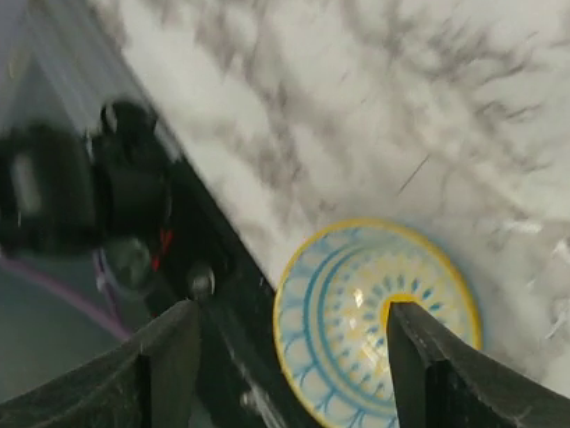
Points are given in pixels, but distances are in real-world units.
Question: So how far is the point at [20, 85] from the point at [195, 35]? Say it as you would aloud.
Answer: Eleven inches.

Question: Distance of the point at [286, 326] from the lens? Say it as you would aloud.
Answer: Thirteen inches.

Question: Work out whether the point at [4, 92] or the point at [407, 32] is the more distant one.
Answer: The point at [4, 92].

Question: For my depth test, please say which of the point at [20, 85] and the point at [552, 400] is the farther object.
Answer: The point at [20, 85].

